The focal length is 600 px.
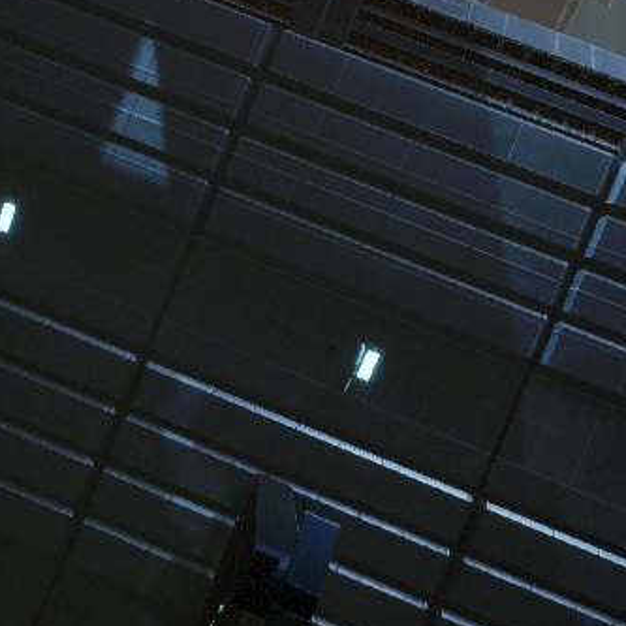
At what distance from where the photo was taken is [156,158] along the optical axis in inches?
398

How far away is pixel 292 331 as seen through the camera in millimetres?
10158

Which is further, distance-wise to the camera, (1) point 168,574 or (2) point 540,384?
(2) point 540,384

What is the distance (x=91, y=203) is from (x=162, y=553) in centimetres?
603

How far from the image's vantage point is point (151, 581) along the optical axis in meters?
9.56

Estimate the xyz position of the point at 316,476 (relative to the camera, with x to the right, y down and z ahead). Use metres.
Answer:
(0.02, 2.70, 9.86)

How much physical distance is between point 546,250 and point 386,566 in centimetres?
581

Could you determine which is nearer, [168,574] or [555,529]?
[168,574]

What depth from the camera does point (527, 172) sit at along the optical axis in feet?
34.2

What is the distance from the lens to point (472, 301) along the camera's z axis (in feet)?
33.5

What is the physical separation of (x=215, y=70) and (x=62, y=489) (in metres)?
7.45

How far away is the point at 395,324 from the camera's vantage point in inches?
406

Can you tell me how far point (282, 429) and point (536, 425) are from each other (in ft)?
13.7

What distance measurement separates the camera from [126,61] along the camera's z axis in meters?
9.93

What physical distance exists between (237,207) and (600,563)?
8.19 meters

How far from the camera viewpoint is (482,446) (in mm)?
10334

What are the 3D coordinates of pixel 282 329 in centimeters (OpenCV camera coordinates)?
(-55, 30, 1015)

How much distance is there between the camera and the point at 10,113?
31.9 feet

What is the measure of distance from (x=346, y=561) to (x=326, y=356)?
11.1ft

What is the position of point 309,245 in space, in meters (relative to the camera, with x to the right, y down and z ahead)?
(-0.11, -1.10, 10.04)
